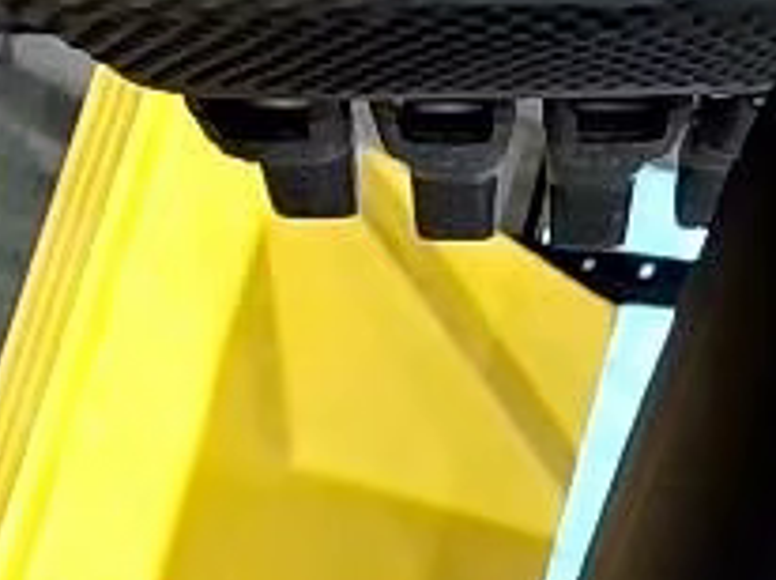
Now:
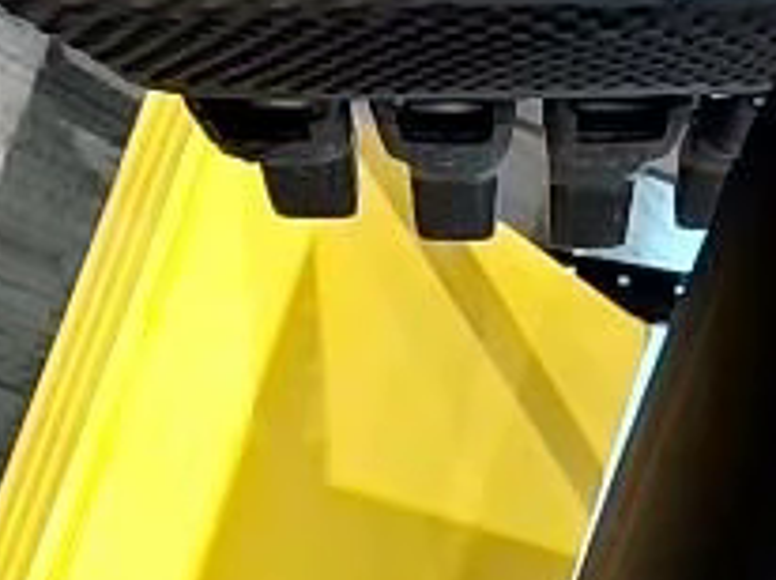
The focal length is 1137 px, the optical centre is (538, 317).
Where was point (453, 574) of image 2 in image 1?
[428, 557]
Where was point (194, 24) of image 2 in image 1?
on the gripper
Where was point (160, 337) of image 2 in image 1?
[109, 327]
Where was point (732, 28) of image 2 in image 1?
on the gripper
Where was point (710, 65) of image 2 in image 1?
on the gripper
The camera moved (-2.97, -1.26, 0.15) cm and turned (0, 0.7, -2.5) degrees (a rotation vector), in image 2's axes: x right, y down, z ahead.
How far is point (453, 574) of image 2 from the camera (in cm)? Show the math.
Same point in image 1: (428, 557)
Lens distortion: small
With the camera's turn undone = (428, 557) rotated by (0, -0.7, 2.5) degrees = (404, 552)
Parallax in x = 404 − 453 = -49 px
Pixels from centre = 404 − 538 = -134 px
Depth = (focal length × move right − pixels from centre × move ahead) / parallax = (1137 × (-2.97) − (-134) × 0.15) / (-49) = (-3376.89 − (-20.1)) / (-49) = -3356.79 / (-49) = 68.5 cm
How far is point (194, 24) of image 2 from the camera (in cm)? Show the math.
Same point in image 1: it moves with the camera, so can't triangulate
Depth by eye ≈ 7.7 cm
